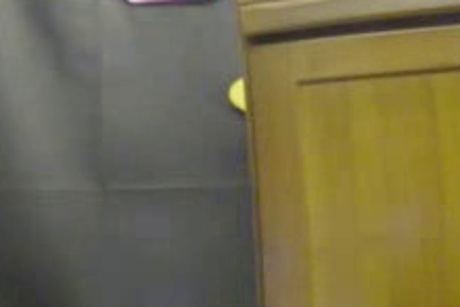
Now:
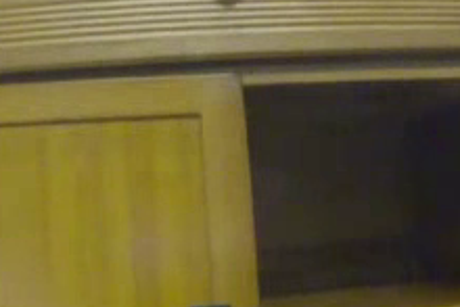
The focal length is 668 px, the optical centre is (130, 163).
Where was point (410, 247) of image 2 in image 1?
out of view
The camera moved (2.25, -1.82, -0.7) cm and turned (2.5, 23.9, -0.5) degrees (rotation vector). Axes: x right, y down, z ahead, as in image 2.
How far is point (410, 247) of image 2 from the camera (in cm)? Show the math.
Same point in image 1: out of view, so can't triangulate
Depth ≈ 86.6 cm
